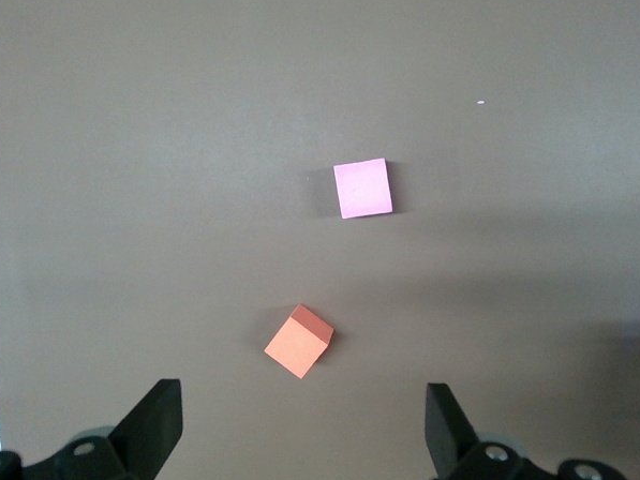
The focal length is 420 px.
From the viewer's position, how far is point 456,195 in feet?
1.731

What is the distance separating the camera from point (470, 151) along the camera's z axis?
518mm

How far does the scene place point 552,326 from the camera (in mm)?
532

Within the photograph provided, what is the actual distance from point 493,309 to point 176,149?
1.563 ft

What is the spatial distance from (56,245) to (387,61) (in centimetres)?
53.4

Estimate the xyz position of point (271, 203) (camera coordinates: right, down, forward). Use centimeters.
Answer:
(-6.5, -4.9, 56.2)

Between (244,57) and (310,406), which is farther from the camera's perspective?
(310,406)

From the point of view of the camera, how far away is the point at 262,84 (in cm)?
54.3

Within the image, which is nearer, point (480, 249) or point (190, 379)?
point (480, 249)

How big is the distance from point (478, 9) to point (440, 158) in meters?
0.180

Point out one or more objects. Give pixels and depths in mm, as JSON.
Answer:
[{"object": "loose orange block", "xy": [299, 340], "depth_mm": 519}, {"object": "loose pink block", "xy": [362, 189], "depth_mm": 485}]

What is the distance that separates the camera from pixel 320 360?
1.912ft

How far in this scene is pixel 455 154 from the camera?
0.521 m

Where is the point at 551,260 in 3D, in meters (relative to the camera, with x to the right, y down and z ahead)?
(0.297, 0.027, 0.522)

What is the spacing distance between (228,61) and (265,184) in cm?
16.5

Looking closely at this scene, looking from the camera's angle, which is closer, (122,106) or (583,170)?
(583,170)

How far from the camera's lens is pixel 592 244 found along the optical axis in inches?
20.18

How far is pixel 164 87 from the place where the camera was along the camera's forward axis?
56.2 centimetres
